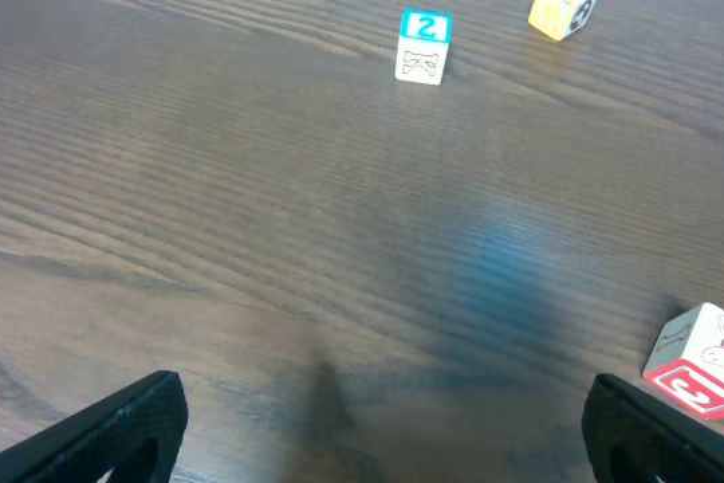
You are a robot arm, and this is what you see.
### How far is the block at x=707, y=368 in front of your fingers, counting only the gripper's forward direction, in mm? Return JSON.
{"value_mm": 55}

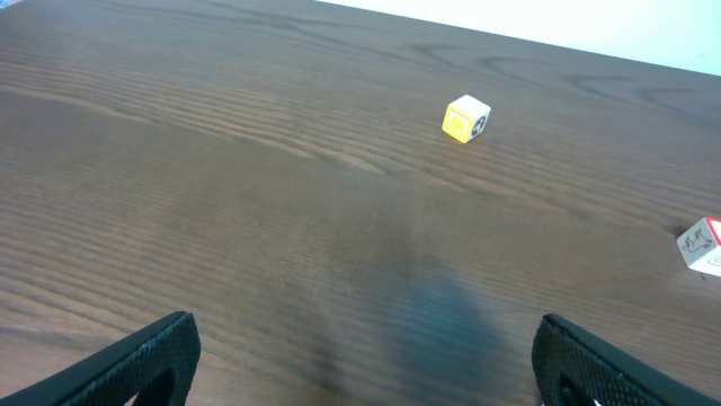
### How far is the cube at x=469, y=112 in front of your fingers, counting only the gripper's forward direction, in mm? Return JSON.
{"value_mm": 273}

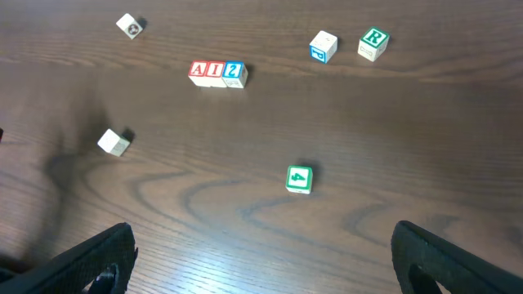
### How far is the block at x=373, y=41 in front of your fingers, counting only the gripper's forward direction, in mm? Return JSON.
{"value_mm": 331}

